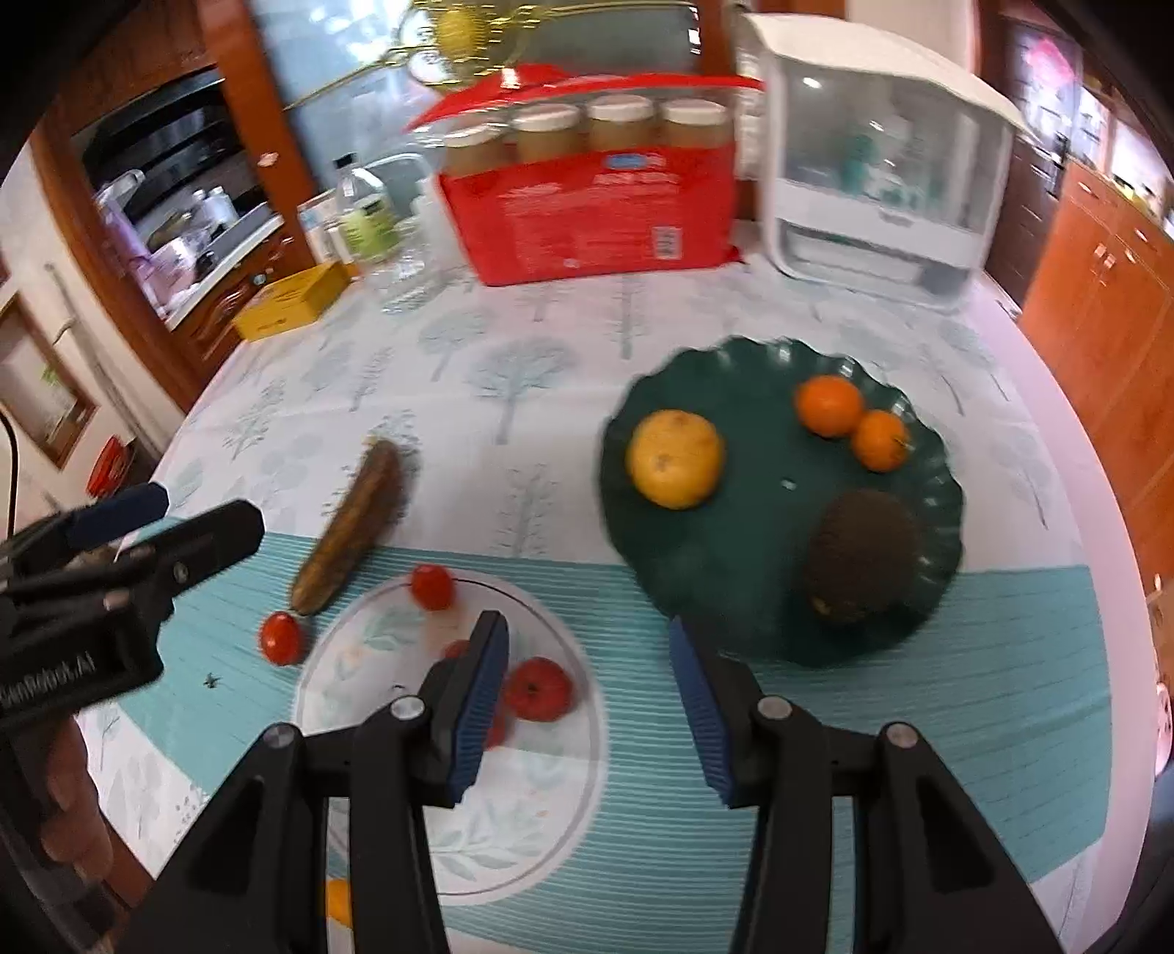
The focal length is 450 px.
Across, is the yellow fruit located at [674, 452] bigger than 2.6 centimetres? Reply YES or NO.

YES

Length of the straight line joining the yellow fruit located at [674, 452] and the white appliance located at [902, 187]?

37 centimetres

What's the distance from my viewpoint to the yellow fruit located at [674, 452]?

23 centimetres

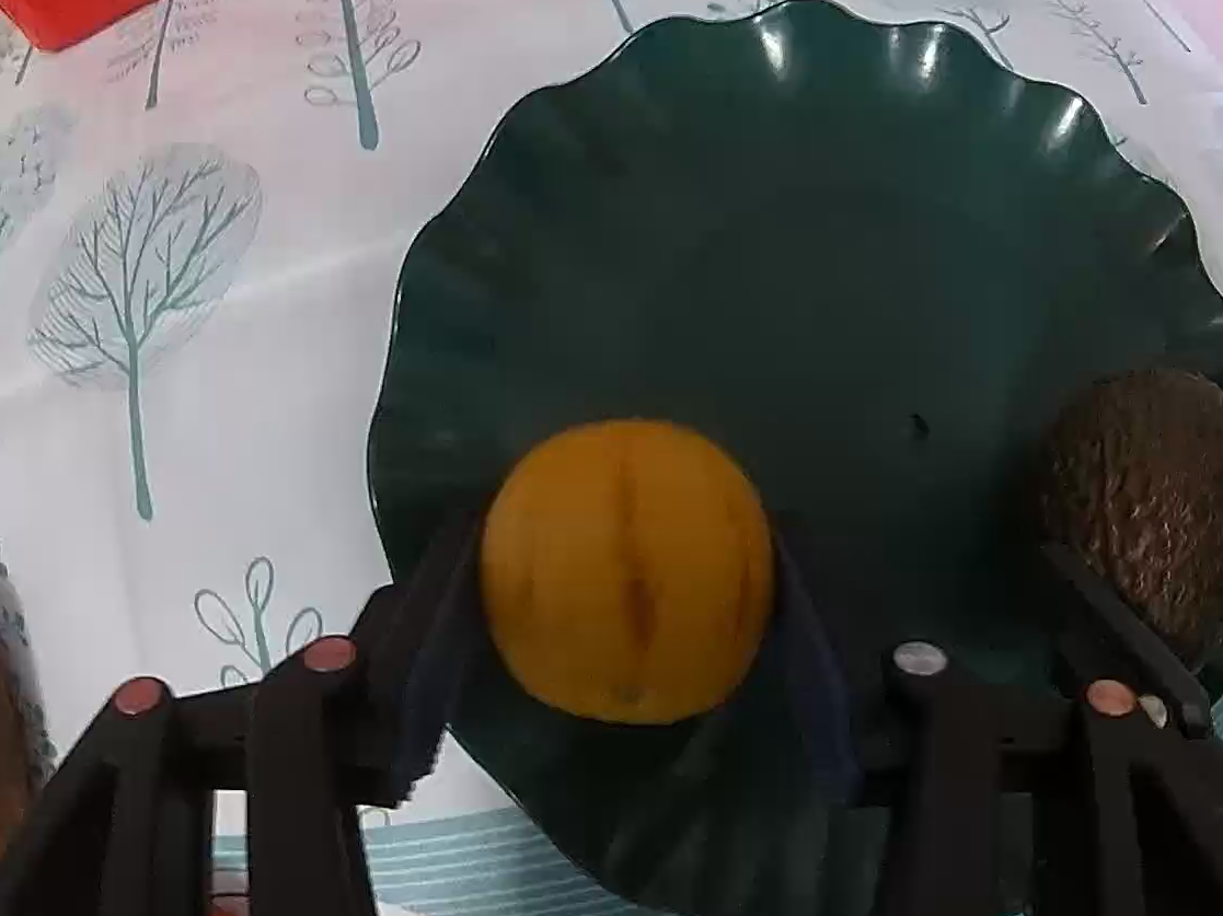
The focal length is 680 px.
Across, is the round yellow striped fruit located at [629, 543] bigger than 7.7 centimetres? Reply YES or NO.

NO

What's the distance from my viewpoint to the round yellow striped fruit located at [629, 543]?

9 centimetres

